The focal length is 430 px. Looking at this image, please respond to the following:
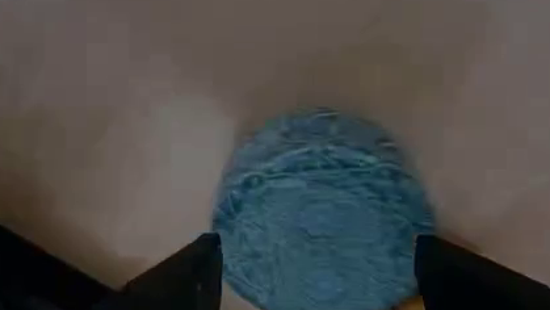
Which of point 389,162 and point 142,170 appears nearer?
point 389,162

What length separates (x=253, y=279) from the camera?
12.0 cm

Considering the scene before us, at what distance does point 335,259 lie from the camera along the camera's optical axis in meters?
0.115

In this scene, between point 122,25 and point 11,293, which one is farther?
point 11,293

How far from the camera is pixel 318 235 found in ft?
0.371

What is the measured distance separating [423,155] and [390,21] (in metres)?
0.048

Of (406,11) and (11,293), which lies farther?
(11,293)

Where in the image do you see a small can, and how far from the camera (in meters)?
[323,213], 0.111 meters

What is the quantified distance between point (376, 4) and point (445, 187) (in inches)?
2.75

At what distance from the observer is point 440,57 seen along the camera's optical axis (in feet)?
0.434

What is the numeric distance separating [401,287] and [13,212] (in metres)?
0.149

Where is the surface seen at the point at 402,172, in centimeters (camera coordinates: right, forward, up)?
(3.3, 11.0, -0.5)

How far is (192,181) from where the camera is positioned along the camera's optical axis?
0.157 m

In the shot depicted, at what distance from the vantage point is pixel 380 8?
0.127 m

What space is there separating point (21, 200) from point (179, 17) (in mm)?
98

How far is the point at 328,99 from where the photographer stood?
0.461ft

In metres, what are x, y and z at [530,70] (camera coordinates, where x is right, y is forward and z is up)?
(0.080, 0.133, 0.026)

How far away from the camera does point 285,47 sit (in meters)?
0.133
